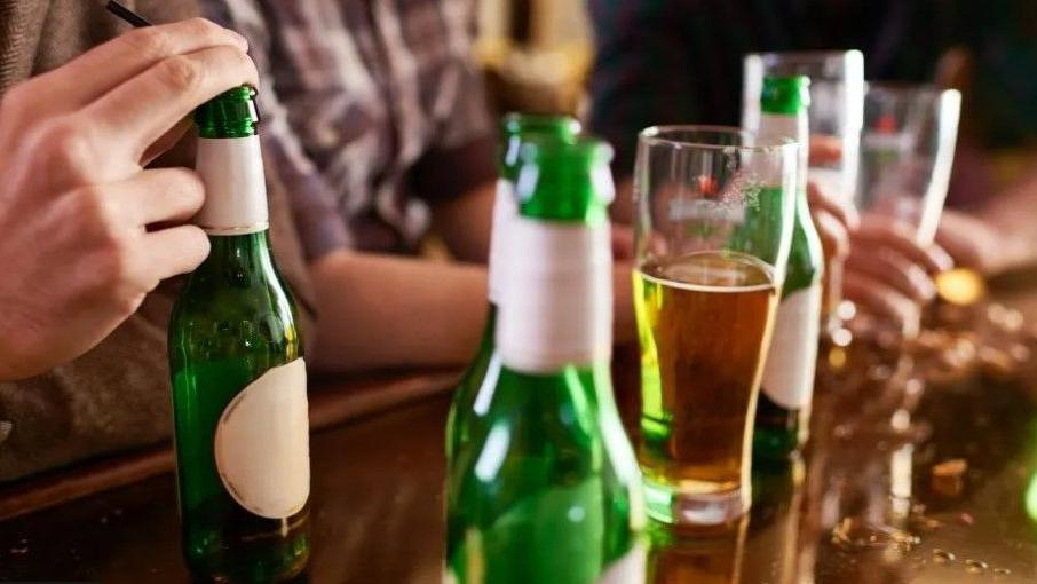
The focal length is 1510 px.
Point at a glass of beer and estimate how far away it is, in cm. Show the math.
Location: (706, 308)
Edge pixels: (693, 525), (717, 129)
Size in pixels = √((717 - 693)² + (525 - 129)²) = 397 px
True size ≈ 19.1 cm
Distance = focal length × true size / size in pixels = 1510 × 19.1 / 397 = 72.6 cm
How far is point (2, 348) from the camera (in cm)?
65.1
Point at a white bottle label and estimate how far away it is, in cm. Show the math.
Location: (267, 443)
Edge pixels: (261, 515), (274, 368)
Size in pixels = √((274 - 261)² + (515 - 368)²) = 148 px
True size ≈ 6.4 cm
Distance = focal length × true size / size in pixels = 1510 × 6.4 / 148 = 65.3 cm
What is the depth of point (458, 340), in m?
0.954
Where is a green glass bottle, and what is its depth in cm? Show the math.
Location: (794, 292)
Edge pixels: (784, 457), (794, 76)
Size in pixels = √((794 - 784)² + (457 - 76)²) = 381 px
True size ≈ 20.2 cm
Distance = focal length × true size / size in pixels = 1510 × 20.2 / 381 = 80.1 cm
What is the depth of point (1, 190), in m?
0.628
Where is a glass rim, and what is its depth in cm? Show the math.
Location: (705, 128)
Edge pixels: (638, 133), (798, 144)
Size in pixels = √((798 - 638)² + (144 - 133)²) = 160 px
True size ≈ 7.9 cm
Distance = focal length × true size / size in pixels = 1510 × 7.9 / 160 = 74.6 cm
